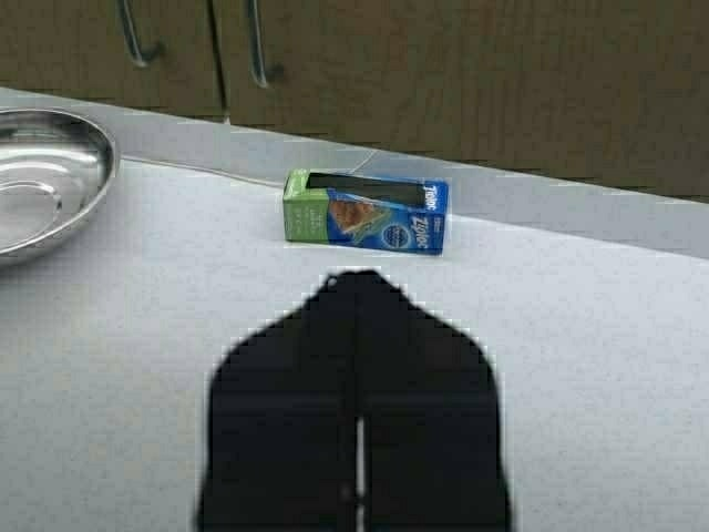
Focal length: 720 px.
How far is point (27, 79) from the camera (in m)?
0.43
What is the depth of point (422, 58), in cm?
36.4
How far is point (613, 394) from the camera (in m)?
0.65
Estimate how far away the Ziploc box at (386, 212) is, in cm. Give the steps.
Actual span: about 16.7 cm
Endpoints: (283, 204), (445, 218)
Span in pixels = sqrt((445 - 283)^2 + (218 - 204)^2) = 163 px
Distance from the camera = focal length * actual span / span in pixels = 720 * 16.7 / 163 = 73.8 cm
